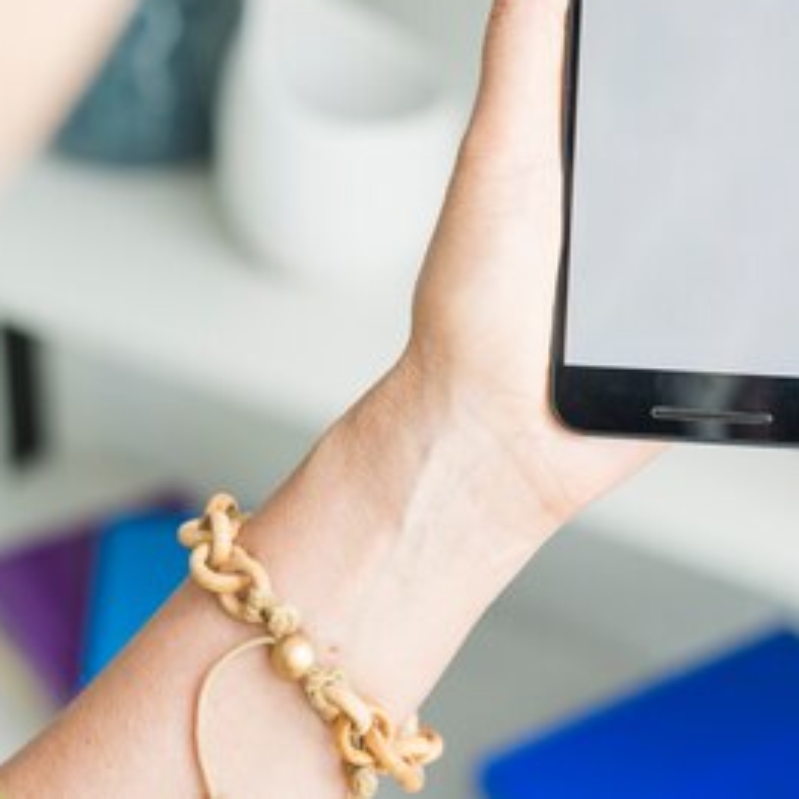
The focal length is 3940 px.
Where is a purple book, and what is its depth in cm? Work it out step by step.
Position in the image: (50, 596)
Edges: (19, 651), (157, 495)
Size in the image = sqrt((157 - 19)^2 + (651 - 495)^2) = 208 px
Actual size: about 8.5 cm
Depth = focal length * actual size / size in the image = 3940 * 8.5 / 208 = 161.0 cm
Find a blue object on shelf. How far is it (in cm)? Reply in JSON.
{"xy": [160, 68], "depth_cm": 153.5}
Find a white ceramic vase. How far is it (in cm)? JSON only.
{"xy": [330, 132], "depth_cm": 143.2}
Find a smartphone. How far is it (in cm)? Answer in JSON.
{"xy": [727, 108], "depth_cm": 113.0}
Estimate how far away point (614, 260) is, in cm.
112.6
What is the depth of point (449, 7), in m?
1.528
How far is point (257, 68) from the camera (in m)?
1.458
